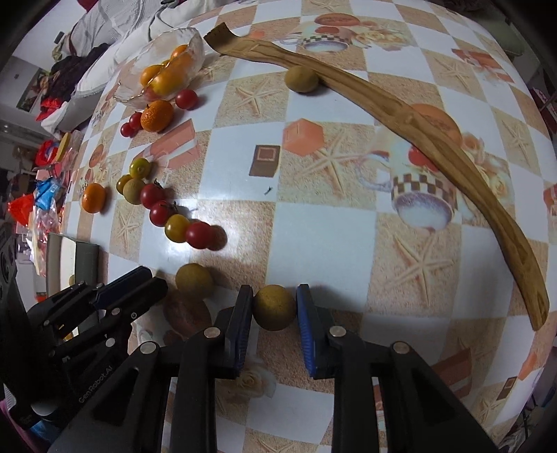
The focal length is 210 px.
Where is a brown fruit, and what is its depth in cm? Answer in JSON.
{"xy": [274, 307], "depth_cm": 10.8}
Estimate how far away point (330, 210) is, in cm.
13.2
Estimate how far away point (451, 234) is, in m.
0.105
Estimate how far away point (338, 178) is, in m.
0.132
